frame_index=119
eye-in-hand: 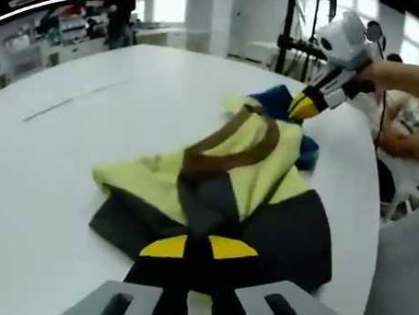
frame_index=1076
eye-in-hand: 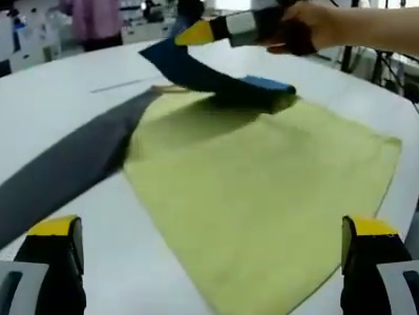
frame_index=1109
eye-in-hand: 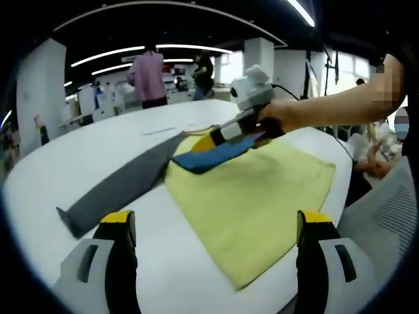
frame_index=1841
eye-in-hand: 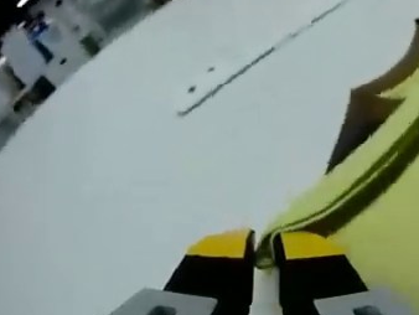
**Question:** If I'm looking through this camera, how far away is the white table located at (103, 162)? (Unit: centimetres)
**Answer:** Approximately 28.4 centimetres.

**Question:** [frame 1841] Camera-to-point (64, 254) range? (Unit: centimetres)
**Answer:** 22.2 centimetres from the camera.

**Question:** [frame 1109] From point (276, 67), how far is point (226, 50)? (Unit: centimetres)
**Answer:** I get 223.0 centimetres.

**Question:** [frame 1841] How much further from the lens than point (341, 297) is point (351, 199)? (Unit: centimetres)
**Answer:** It's 6.0 centimetres farther away.

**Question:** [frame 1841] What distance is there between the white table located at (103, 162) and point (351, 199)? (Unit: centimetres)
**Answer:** 25.3 centimetres or so.

